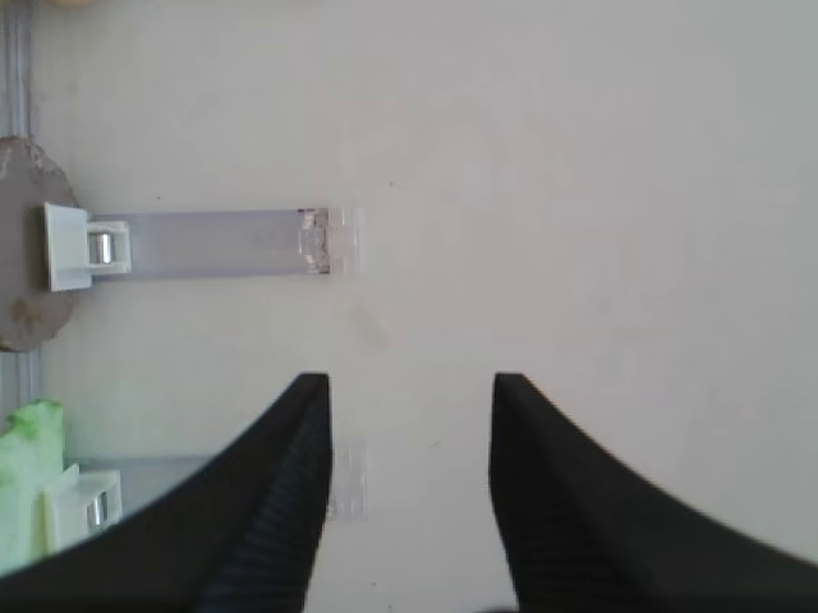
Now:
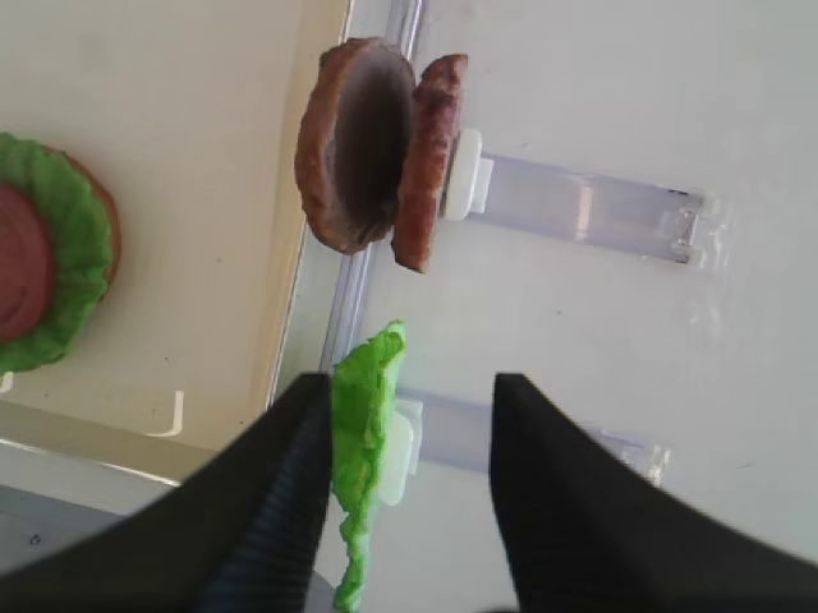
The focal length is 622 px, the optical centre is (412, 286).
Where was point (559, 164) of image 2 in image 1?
[190, 210]
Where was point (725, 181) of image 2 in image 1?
[344, 191]
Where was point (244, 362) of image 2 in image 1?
out of view
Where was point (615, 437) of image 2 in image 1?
hidden
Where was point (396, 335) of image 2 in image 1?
[16, 416]
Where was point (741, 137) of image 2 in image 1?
[346, 148]
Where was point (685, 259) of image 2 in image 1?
[327, 269]
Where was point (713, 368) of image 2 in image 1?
[383, 360]
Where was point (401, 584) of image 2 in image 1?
out of view
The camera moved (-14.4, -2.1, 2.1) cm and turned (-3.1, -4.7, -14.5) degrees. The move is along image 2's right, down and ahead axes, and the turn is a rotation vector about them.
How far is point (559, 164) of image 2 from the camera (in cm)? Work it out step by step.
Match in image 1: (190, 210)
Lens distortion: small
Without the rotation = (190, 210) rotated by (3.1, 4.7, 14.5) degrees = (273, 132)
Disparity in x = 273 − 559 = -286 px
Pixels from centre = 273 − 412 = -139 px
Depth = (focal length × move right − pixels from centre × move ahead) ÷ disparity = (622 × (-14.4) − (-139) × 2.1) ÷ (-286) = (-8956.8 − (-291.9)) ÷ (-286) = -8664.9 ÷ (-286) = 30.3 cm
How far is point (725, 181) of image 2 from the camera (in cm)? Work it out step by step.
Match in image 1: (344, 191)
Lens distortion: small
Without the rotation = (344, 191) rotated by (3.1, 4.7, 14.5) degrees = (425, 149)
Disparity in x = 425 − 725 = -300 px
Pixels from centre = 425 − 412 = 13 px
Depth = (focal length × move right − pixels from centre × move ahead) ÷ disparity = (622 × (-14.4) − 13 × 2.1) ÷ (-300) = (-8956.8 − 27.3) ÷ (-300) = -8984.1 ÷ (-300) = 29.9 cm
